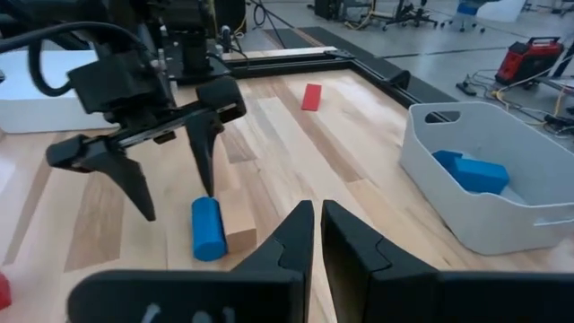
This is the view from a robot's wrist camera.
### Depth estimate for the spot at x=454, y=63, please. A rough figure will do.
136 in

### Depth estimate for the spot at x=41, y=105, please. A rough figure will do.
16 in

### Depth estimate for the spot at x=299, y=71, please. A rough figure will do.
27 in

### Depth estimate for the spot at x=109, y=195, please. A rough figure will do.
14 in

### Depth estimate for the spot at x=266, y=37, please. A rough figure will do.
139 in

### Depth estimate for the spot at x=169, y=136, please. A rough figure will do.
13 in

